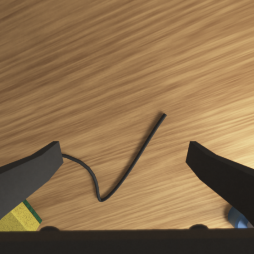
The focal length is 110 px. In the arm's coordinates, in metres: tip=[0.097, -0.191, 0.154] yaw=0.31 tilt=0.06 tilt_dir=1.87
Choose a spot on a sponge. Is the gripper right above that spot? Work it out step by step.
Sponge: pixel (21, 219)
Spot straight below the gripper: (125, 123)
Offset right in the picture ~ -0.191 m
Offset up in the picture ~ -0.175 m
Picture right, in the arm's axes = (cos(yaw), sin(yaw)) = (cos(0.31), sin(0.31)) = (0.952, 0.305)
Picture up, in the arm's axes = (-sin(yaw), cos(yaw)) = (-0.305, 0.952)
Move = offset right * picture right + offset up * picture up = -0.191 * (0.952, 0.305) + (-0.175) * (-0.305, 0.952) = (-0.128, -0.225) m
New position = tip + move = (0.097, -0.191) + (-0.128, -0.225) = (-0.031, -0.416) m
Distance to move = sqrt((-0.128)**2 + (-0.225)**2) = 0.259 m
Lined up (within 0.02 m)? 0.259 >= 0.02, so no
